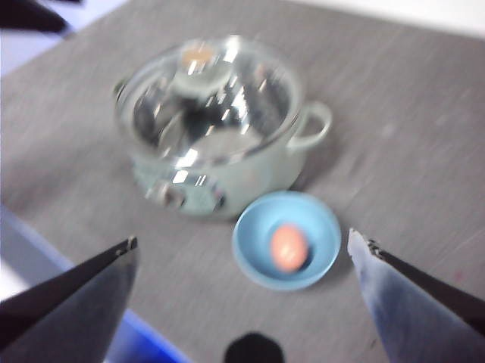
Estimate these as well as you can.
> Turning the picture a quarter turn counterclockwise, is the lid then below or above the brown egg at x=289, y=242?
below
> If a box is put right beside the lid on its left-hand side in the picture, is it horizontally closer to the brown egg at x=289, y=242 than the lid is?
no
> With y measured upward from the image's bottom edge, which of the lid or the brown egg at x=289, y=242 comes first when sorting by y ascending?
the brown egg
